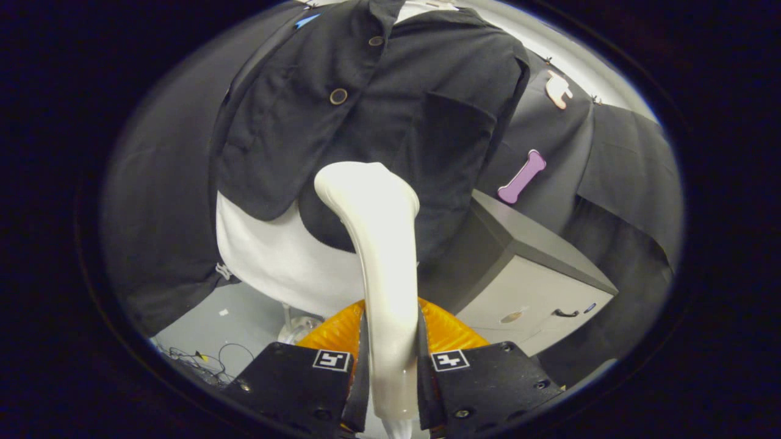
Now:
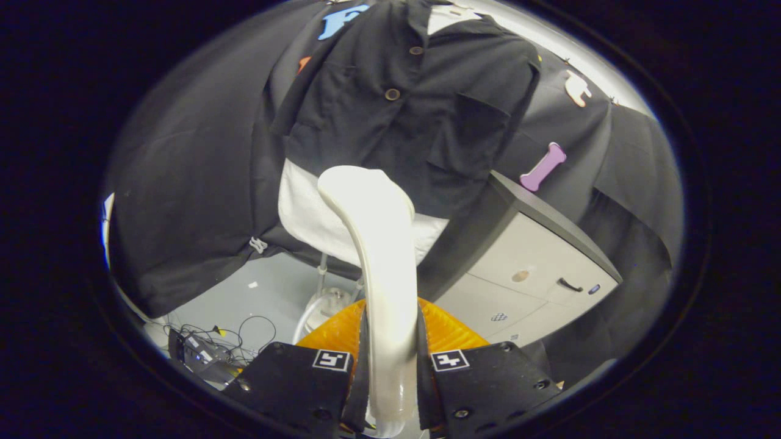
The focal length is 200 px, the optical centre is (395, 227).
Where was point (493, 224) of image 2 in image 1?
[478, 269]
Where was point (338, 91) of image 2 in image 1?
[273, 99]
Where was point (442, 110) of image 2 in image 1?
[405, 116]
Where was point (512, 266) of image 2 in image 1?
[501, 312]
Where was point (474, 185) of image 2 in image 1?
[452, 215]
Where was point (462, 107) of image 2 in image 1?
[430, 111]
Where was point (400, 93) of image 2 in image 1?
[348, 94]
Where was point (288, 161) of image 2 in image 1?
[219, 192]
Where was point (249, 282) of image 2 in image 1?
[220, 310]
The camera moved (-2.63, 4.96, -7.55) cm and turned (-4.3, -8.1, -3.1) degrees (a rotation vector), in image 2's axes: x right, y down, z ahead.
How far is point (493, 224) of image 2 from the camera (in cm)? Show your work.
Match in image 1: (478, 269)
Lens distortion: too large to triangulate
Estimated depth ≈ 26.8 cm
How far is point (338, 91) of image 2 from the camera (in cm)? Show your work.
Match in image 1: (273, 99)
Lens distortion: too large to triangulate
Estimated depth ≈ 24.0 cm
